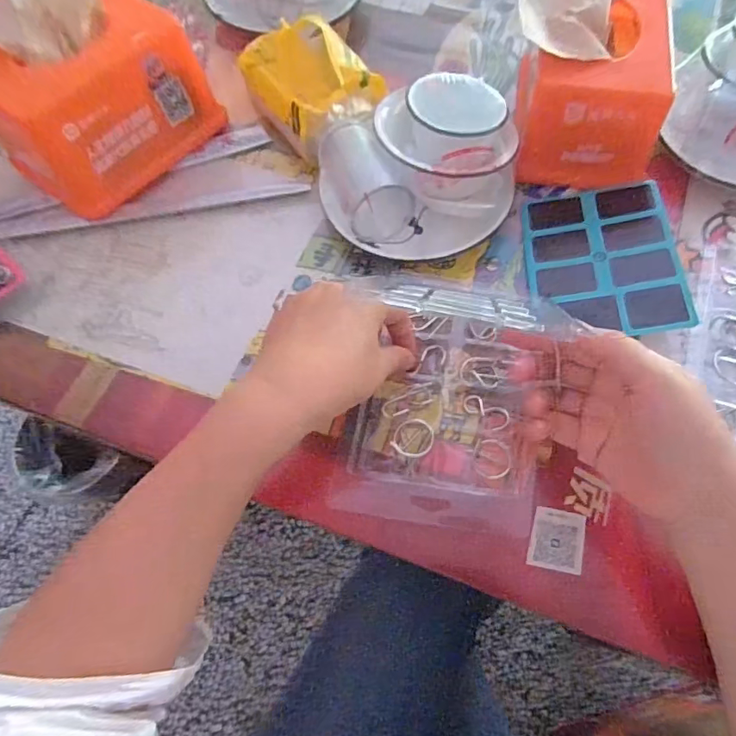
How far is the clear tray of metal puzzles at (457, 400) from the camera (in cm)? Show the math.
Endpoints: (362, 281), (518, 494)
Physical size ≈ 19.2 cm
Apparent size = sqrt((518 - 362)^2 + (494 - 281)^2) = 264 px
Focal length ≈ 490 px
Distance = focal length * physical size / apparent size = 490 * 19.2 / 264 = 35.6 cm
